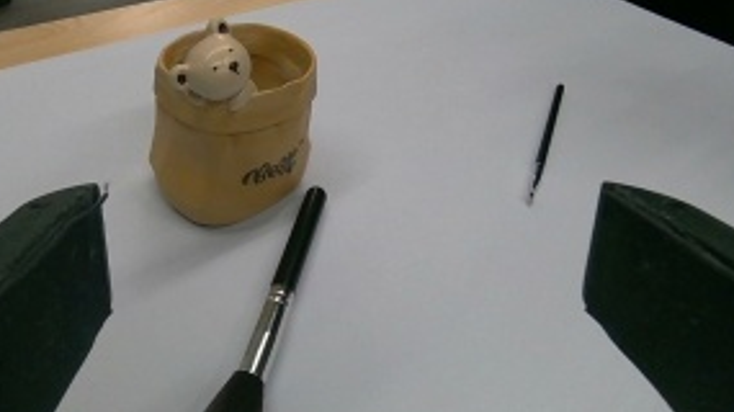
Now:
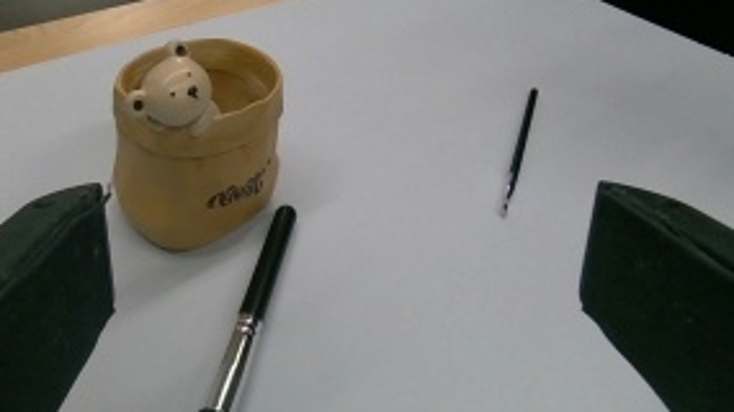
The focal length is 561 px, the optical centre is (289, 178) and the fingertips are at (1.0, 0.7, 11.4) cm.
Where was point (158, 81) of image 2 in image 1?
[200, 56]
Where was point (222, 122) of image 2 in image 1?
[260, 99]
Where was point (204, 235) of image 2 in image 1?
[238, 212]
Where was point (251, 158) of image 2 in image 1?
[284, 137]
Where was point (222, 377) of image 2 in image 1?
[256, 343]
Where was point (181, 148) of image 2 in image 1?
[220, 122]
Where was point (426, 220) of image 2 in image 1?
[453, 205]
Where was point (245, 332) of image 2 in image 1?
[277, 302]
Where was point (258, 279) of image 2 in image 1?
[290, 254]
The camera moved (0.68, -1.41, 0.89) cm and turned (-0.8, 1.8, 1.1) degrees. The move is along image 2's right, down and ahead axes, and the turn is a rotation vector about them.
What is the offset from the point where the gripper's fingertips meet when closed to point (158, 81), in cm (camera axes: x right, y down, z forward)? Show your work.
In image 1: (200, 56)
Lens distortion: small
Corrected for the turn = (200, 56) rotated by (0.8, -1.8, -1.1) degrees = (179, 49)
Shift in y = 49 - 81 = -32 px
Pixels from centre = 49 - 178 = -129 px
Depth = (focal length * move down - pixels from centre * move ahead) / shift = (561 * (-1.41) - (-129) * 0.89) / (-32) = (-791.01 - (-114.81)) / (-32) = -676.2 / (-32) = 21.1 cm
Right of the camera = (x - centre x) * depth / focal length = (158 - 289) * 21.1 / 561 = -4.9 cm
Down from the camera = (y - centre y) * depth / focal length = (81 - 178) * 21.1 / 561 = -3.6 cm
Offset = (right, down, depth) - fingertips = (-4.9, -3.6, 21.1) - (1.0, 0.7, 11.4) = (-5.9, -4.3, 9.7) cm
Between the fingers? no
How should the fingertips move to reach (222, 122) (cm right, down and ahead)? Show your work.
In image 1: (260, 99)
Lens distortion: small
Corrected for the turn = (260, 99) rotated by (0.8, -1.8, -1.1) degrees = (241, 92)
Shift in y = 92 - 122 = -30 px
Pixels from centre = 92 - 178 = -86 px
Depth = (focal length * move down - pixels from centre * move ahead) / shift = (561 * (-1.41) - (-86) * 0.89) / (-30) = (-791.01 - (-76.54)) / (-30) = -714.47 / (-30) = 23.8 cm
Right of the camera = (x - centre x) * depth / focal length = (222 - 289) * 23.8 / 561 = -2.8 cm
Down from the camera = (y - centre y) * depth / focal length = (122 - 178) * 23.8 / 561 = -2.4 cm
Offset = (right, down, depth) - fingertips = (-2.8, -2.4, 23.8) - (1.0, 0.7, 11.4) = (-3.8, -3.1, 12.4) cm
Between the fingers? no
